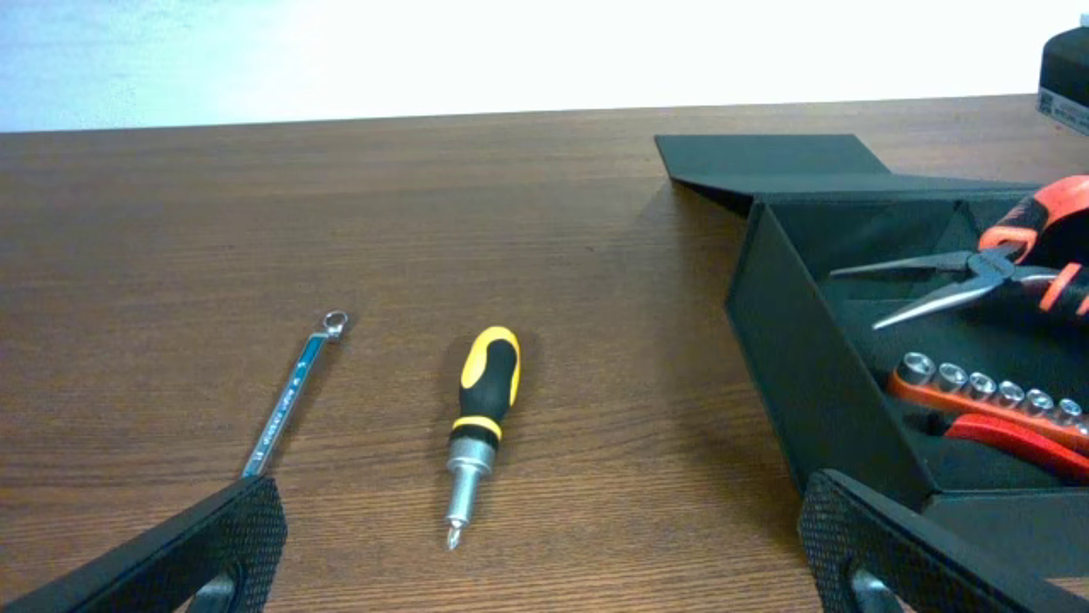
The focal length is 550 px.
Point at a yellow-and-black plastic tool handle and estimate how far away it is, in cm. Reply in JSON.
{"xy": [489, 373], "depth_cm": 28.2}
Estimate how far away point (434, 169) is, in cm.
49.1
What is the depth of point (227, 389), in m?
0.309
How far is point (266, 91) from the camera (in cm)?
53.6
